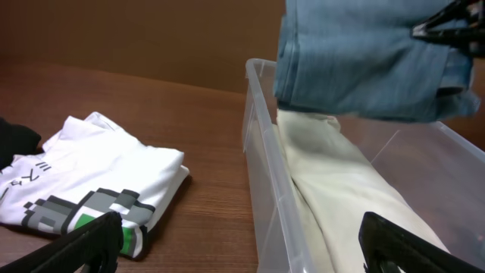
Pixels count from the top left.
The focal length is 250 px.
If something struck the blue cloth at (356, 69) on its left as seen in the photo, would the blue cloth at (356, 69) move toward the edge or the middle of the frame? The edge.
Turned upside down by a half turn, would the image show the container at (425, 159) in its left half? Yes.
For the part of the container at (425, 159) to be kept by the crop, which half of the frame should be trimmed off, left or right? Left.
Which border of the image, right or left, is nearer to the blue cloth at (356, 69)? Right.
